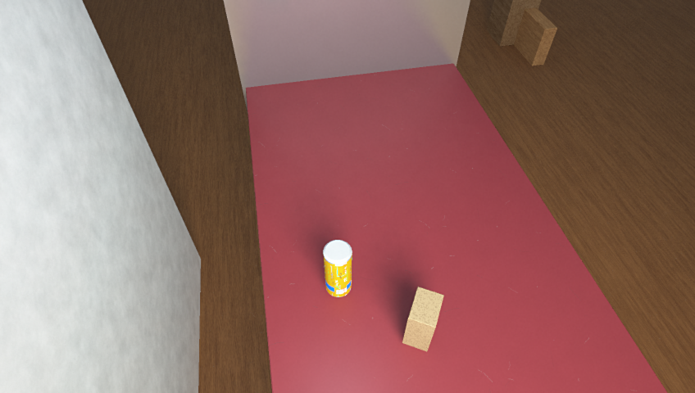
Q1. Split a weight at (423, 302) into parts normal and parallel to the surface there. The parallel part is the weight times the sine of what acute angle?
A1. 0 deg

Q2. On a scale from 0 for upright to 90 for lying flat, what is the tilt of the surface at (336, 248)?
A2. 90 deg

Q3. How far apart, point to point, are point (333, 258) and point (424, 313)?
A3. 186 millimetres

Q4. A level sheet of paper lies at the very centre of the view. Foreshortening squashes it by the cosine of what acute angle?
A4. 41 deg

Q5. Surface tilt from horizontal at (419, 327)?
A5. 90 deg

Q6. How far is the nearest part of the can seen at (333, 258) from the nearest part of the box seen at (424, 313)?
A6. 131 millimetres

